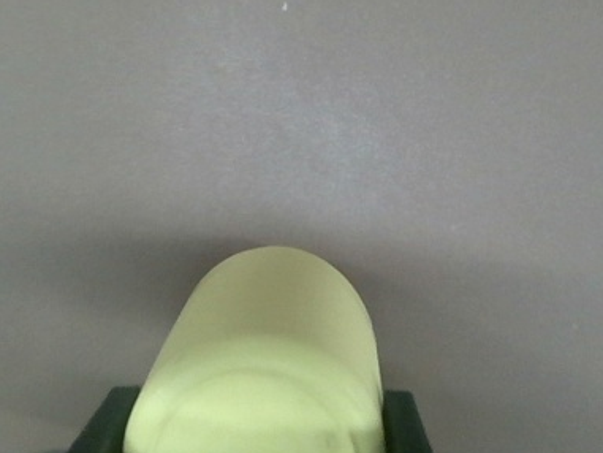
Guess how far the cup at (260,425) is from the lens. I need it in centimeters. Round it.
13cm
